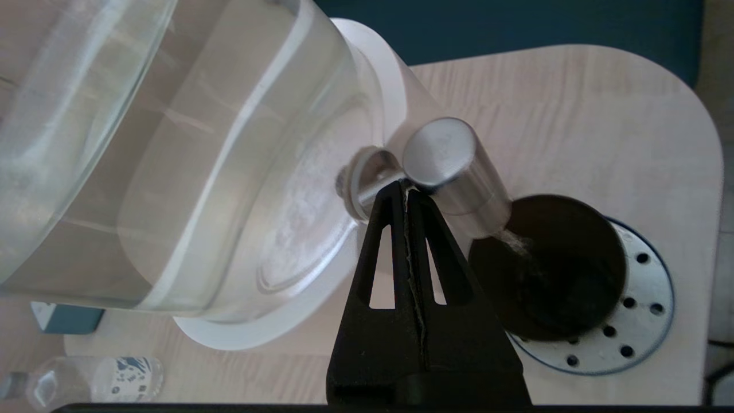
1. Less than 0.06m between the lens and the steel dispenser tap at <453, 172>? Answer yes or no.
No
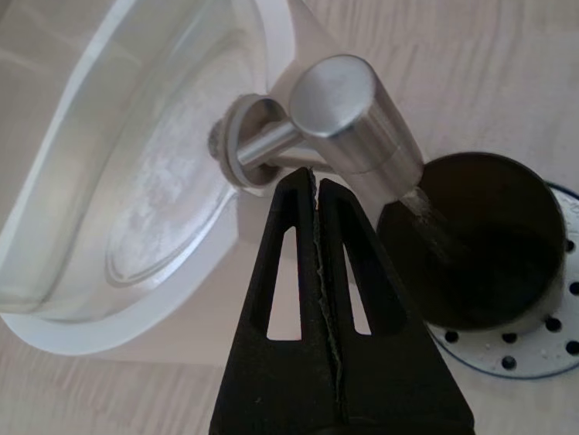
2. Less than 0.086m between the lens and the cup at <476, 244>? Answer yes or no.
No
